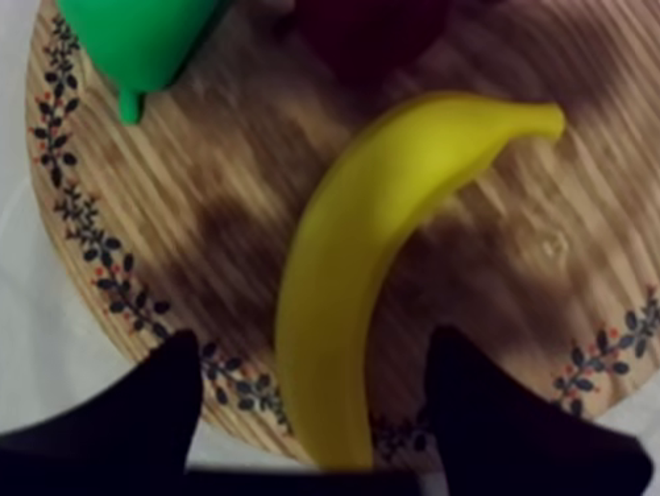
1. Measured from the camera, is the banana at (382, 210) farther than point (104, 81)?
no
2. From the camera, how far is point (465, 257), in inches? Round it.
7 inches
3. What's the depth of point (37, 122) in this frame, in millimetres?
189 millimetres
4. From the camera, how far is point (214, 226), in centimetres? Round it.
19 centimetres
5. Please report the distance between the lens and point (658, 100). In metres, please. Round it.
0.15 metres
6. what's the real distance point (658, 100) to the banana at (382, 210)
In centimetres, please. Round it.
11 centimetres
